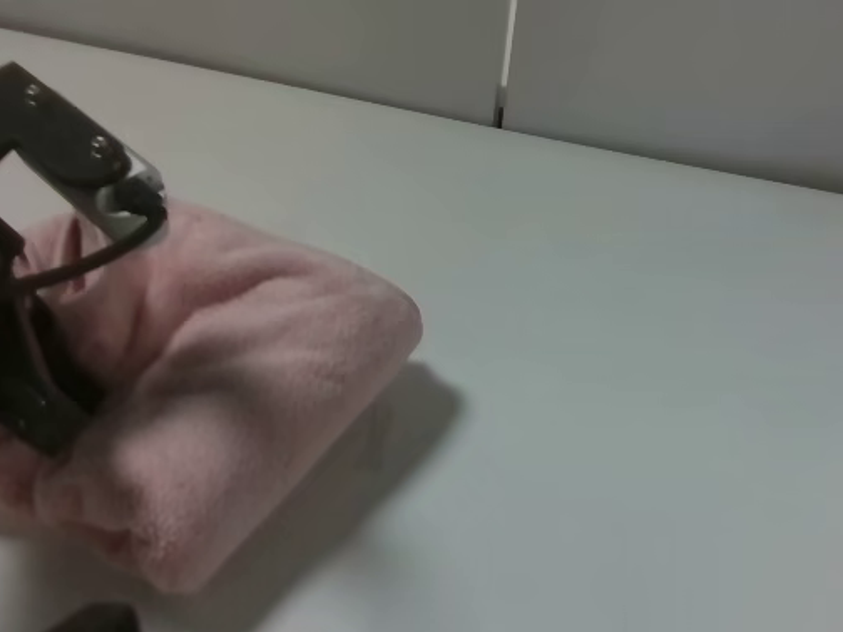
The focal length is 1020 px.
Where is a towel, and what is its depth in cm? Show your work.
Location: (240, 343)
Edge pixels: (96, 548), (278, 240)
Size in pixels = sqrt((278 - 96)^2 + (548 - 240)^2) = 358 px
Actual size: about 15.8 cm
Depth = focal length * actual size / size in pixels = 1020 * 15.8 / 358 = 45.0 cm
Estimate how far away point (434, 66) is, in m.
0.67
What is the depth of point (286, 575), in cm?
42.7
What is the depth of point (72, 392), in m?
0.43
